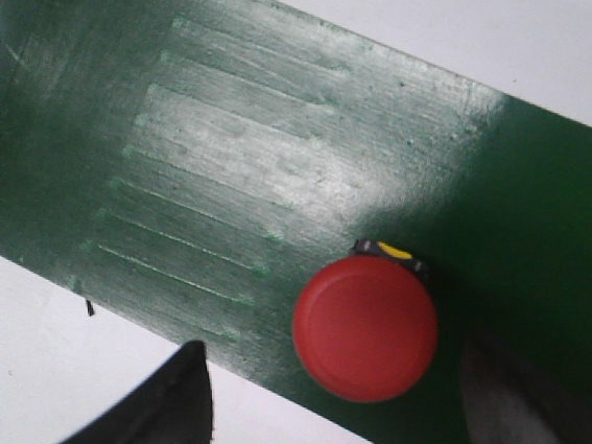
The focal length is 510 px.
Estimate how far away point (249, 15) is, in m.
0.213
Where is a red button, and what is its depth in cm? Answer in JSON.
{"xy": [365, 333], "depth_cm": 13.5}
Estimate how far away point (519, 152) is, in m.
0.199
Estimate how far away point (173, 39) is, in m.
0.219
